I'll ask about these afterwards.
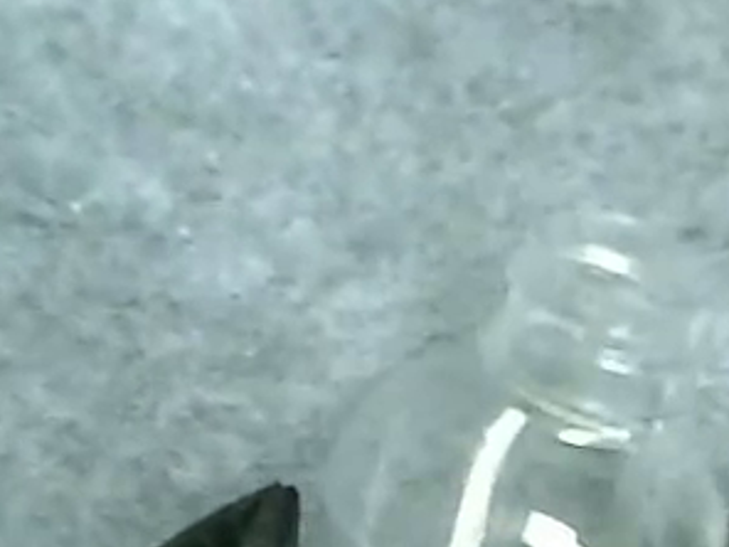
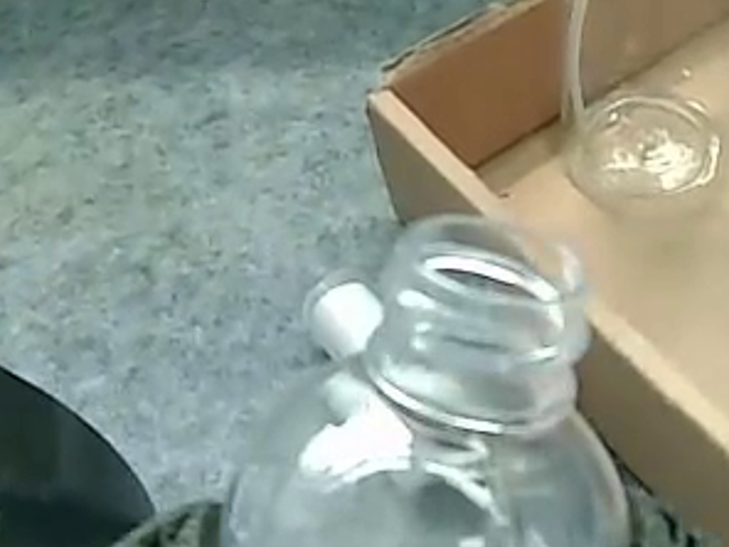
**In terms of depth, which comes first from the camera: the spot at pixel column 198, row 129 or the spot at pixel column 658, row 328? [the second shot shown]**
The spot at pixel column 658, row 328

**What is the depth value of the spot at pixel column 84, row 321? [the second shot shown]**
10.5 inches

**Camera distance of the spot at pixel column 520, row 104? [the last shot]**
10.6 inches

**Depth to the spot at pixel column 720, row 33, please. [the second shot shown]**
8.9 inches

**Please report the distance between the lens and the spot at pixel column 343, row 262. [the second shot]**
10.5 inches

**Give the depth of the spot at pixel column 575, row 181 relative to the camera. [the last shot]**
10.6 inches

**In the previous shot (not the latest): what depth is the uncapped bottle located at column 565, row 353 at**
4.9 inches

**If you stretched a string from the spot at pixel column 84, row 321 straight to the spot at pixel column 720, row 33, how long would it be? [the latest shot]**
6.2 inches

